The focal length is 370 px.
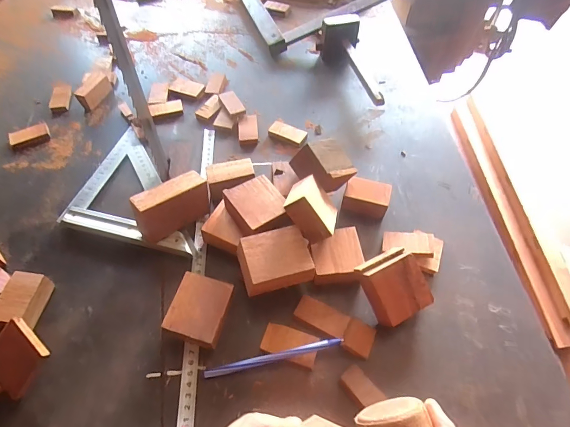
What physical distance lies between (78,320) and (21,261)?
4.69 inches

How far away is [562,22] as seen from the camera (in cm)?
226.6

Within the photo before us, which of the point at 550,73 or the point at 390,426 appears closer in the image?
the point at 390,426

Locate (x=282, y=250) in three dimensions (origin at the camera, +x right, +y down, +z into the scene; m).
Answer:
(-0.004, 0.037, 0.375)

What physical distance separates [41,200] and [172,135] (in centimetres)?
20.1

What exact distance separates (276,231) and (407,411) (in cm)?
20.0

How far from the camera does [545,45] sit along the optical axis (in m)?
2.174

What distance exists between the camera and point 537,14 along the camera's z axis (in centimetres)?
115.3

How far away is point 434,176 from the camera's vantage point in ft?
1.682

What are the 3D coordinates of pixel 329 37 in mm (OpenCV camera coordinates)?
(75, -304, 637)

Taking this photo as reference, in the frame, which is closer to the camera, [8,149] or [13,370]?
[13,370]

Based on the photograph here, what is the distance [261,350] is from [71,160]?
38.9cm

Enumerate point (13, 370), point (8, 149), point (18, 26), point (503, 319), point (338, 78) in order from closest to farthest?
point (13, 370), point (503, 319), point (8, 149), point (338, 78), point (18, 26)

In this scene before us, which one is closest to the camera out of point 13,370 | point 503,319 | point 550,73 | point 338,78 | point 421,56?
point 13,370

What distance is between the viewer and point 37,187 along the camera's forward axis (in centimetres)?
48.5

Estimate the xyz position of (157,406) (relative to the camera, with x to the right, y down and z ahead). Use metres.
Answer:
(-0.121, 0.182, 0.339)

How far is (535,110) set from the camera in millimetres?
2276

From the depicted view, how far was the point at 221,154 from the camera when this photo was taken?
0.530 m

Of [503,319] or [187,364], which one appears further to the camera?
[503,319]

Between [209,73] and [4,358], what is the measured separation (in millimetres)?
515

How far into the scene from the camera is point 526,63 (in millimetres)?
2226

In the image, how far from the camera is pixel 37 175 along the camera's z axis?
496mm

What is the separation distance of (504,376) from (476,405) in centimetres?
4.1
